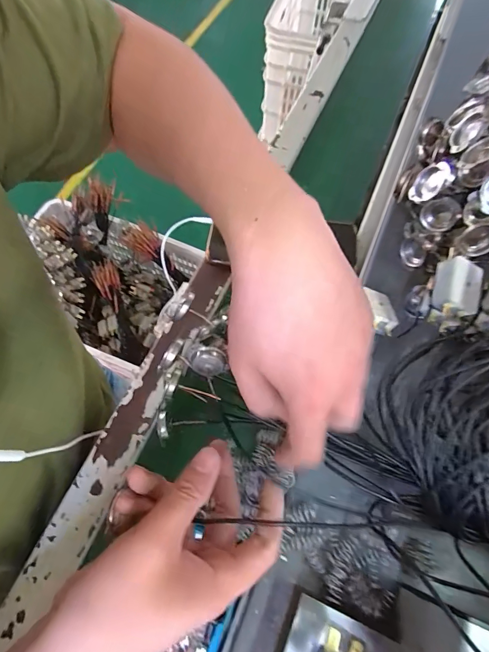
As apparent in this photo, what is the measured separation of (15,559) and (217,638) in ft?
0.58

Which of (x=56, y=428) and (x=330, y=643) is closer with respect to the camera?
(x=330, y=643)

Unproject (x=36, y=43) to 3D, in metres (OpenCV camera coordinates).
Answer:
(-0.116, -0.157, 0.196)

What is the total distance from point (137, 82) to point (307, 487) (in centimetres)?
31.5

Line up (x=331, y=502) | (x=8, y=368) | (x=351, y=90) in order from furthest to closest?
(x=351, y=90), (x=331, y=502), (x=8, y=368)

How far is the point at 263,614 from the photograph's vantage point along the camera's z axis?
9.57 inches

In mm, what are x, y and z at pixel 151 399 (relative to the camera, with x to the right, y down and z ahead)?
(-90, 71, 334)

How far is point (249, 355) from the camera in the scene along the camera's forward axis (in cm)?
19.1

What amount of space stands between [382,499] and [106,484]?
0.734ft

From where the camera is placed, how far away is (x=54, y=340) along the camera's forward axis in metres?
0.28

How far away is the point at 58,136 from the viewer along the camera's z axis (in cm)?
21.9

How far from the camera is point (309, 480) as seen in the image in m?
0.29

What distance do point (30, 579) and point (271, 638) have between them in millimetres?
190

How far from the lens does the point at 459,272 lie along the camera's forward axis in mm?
278

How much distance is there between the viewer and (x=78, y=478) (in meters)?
0.30

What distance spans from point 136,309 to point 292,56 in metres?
0.70

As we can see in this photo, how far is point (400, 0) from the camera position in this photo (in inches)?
27.18

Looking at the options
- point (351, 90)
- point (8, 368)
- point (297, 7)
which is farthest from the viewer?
point (297, 7)

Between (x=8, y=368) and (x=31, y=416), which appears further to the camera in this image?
(x=31, y=416)

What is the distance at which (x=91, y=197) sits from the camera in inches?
35.01

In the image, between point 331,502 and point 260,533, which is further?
point 331,502

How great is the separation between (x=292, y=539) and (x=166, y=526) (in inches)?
4.85

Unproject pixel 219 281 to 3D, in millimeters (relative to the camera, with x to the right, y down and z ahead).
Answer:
(-28, -48, 388)
